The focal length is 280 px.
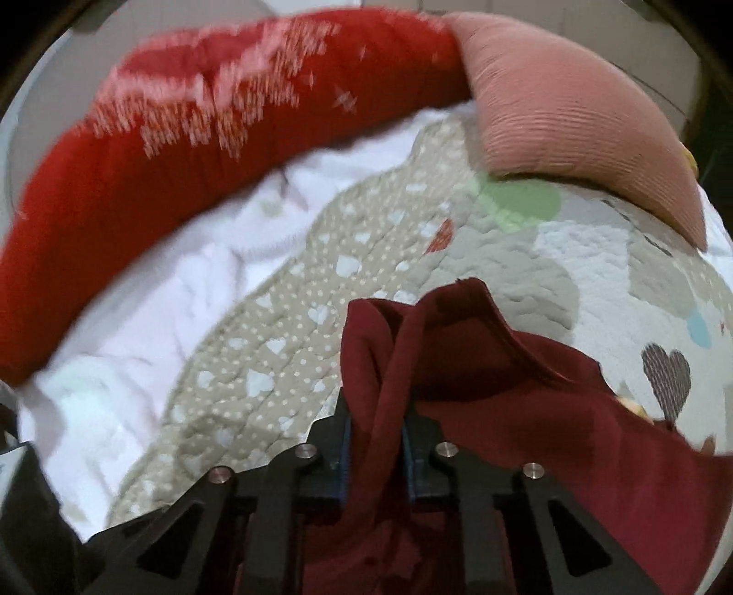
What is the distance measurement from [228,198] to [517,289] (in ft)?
0.90

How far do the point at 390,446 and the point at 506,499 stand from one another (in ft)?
0.14

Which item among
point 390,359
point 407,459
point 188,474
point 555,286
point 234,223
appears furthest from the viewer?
point 234,223

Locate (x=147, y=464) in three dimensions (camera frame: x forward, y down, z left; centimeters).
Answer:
(13.2, 9.6, 15.2)

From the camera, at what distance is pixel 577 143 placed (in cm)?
15.9

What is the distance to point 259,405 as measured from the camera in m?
0.15

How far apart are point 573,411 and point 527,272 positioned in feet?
0.35

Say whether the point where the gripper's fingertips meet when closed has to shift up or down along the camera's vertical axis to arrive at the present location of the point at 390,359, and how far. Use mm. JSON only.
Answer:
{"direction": "up", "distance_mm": 23}

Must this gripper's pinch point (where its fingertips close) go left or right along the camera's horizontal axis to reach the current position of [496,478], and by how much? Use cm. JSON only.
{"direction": "right", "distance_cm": 3.5}

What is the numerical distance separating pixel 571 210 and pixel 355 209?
0.648 ft

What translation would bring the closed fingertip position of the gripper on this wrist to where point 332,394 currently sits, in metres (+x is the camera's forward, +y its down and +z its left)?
(0.027, 0.003, 0.021)

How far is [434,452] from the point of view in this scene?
76 mm

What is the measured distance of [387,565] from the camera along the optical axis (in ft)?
0.28

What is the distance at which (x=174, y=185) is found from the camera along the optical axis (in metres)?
0.18

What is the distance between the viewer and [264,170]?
24.4cm

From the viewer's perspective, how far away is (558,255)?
7.30 inches

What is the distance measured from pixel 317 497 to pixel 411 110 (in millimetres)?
424

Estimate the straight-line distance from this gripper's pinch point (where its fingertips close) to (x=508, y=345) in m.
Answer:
0.07

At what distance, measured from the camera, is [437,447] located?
7.8cm

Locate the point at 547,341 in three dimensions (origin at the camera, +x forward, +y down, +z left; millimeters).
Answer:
(146, 10, -108)

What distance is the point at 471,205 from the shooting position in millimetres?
204

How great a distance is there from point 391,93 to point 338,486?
38.2cm

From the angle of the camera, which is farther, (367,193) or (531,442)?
(367,193)

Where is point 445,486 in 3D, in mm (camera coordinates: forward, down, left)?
(66, 44, -21)

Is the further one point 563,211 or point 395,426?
point 563,211

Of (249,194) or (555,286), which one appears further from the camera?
(249,194)

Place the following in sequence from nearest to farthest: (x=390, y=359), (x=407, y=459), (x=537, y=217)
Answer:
(x=407, y=459) → (x=390, y=359) → (x=537, y=217)
